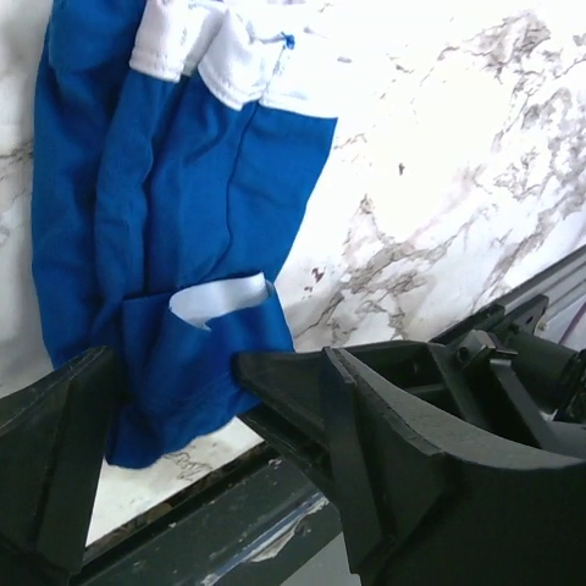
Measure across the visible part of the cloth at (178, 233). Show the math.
Physical size ~ 9.4 cm
Edges: (33, 228), (294, 237)
Apparent size = sqrt((294 - 33)**2 + (237 - 228)**2) = 261 px
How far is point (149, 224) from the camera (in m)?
0.15
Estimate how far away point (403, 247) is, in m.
0.29
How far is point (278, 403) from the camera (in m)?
0.17
